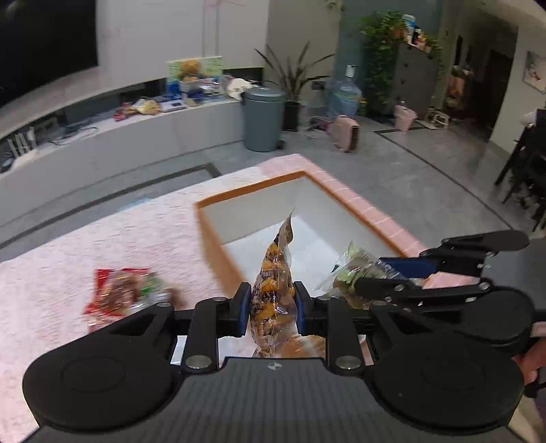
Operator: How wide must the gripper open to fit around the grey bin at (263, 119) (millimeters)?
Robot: 258 mm.
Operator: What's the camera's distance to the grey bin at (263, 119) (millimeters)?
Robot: 1470 mm.
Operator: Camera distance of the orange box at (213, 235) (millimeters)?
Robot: 324 mm.
